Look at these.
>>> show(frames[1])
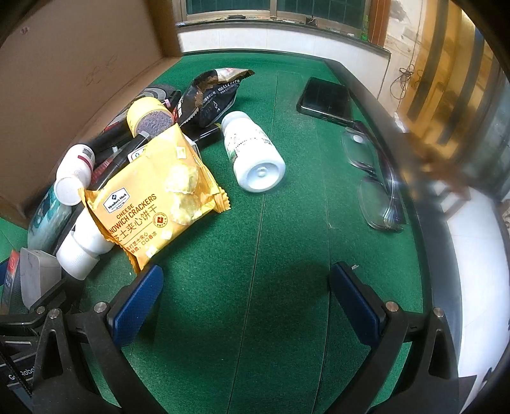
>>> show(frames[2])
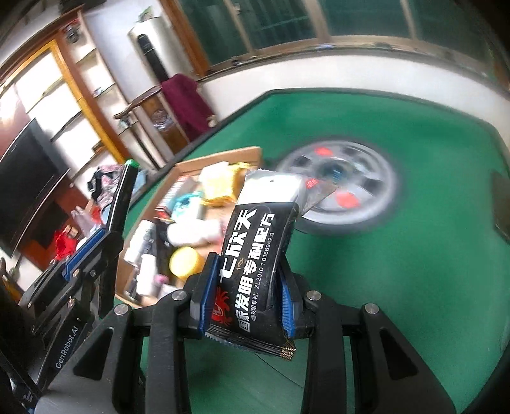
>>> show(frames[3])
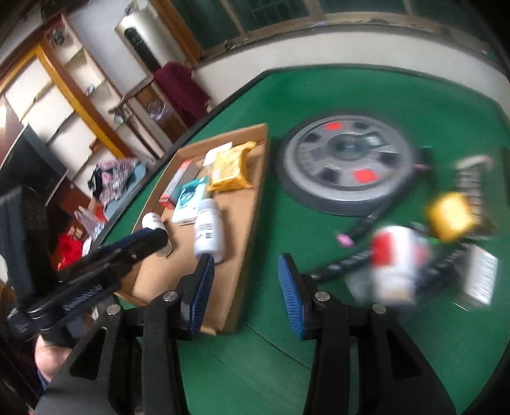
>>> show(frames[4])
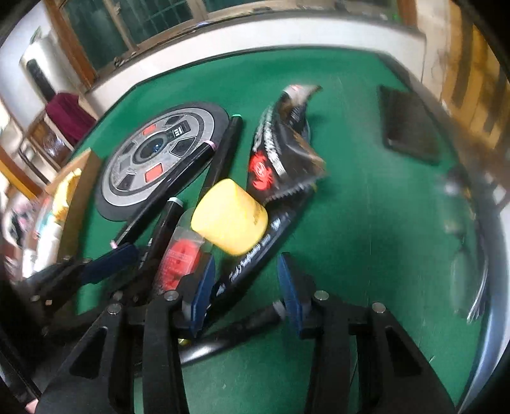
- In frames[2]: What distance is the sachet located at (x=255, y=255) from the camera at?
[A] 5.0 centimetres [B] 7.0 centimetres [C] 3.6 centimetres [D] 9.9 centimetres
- [D]
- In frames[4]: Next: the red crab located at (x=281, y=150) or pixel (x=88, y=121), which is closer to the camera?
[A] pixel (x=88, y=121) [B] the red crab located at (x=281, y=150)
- [B]
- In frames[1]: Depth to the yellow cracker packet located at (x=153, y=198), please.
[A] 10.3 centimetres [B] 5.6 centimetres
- [A]
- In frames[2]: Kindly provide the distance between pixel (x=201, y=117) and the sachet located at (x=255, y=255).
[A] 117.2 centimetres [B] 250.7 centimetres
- [A]
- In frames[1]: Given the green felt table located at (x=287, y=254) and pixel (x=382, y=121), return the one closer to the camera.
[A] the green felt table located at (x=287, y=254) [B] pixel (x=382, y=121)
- [A]
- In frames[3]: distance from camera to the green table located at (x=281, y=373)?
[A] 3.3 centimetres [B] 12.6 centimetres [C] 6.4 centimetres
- [B]
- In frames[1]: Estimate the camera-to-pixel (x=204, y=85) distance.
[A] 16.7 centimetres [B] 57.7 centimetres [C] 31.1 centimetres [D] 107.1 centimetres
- [A]
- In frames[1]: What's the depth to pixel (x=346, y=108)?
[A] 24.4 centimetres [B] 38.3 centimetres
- [A]
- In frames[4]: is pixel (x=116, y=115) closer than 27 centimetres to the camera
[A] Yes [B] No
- [B]
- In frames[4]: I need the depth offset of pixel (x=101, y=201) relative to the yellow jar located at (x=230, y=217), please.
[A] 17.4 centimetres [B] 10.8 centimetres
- [B]
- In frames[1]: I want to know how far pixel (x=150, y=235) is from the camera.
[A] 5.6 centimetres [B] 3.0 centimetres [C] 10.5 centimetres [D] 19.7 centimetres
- [C]
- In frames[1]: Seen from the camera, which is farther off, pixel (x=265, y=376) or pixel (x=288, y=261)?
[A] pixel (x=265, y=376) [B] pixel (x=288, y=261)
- [B]
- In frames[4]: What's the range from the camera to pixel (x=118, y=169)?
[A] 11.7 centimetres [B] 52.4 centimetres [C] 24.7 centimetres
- [C]
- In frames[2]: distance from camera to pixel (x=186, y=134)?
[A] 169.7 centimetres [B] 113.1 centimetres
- [B]
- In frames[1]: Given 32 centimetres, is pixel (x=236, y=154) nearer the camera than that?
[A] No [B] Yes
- [B]
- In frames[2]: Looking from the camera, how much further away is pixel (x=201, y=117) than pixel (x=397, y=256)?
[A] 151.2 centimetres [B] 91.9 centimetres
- [B]
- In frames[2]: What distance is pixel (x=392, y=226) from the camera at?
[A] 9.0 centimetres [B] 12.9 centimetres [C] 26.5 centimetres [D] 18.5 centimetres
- [D]
